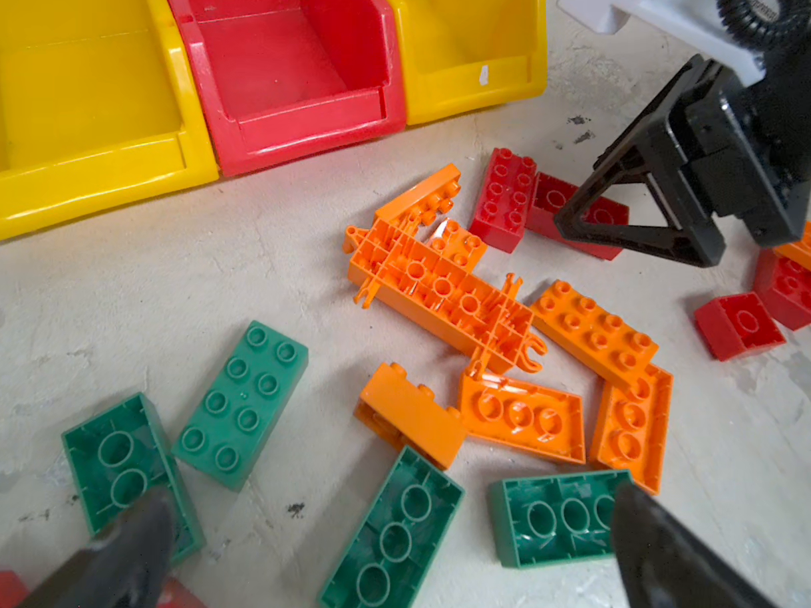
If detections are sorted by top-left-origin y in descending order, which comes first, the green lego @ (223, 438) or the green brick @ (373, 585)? the green brick
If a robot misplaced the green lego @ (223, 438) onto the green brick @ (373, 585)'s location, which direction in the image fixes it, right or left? left
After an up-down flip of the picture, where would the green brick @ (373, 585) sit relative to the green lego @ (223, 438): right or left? right
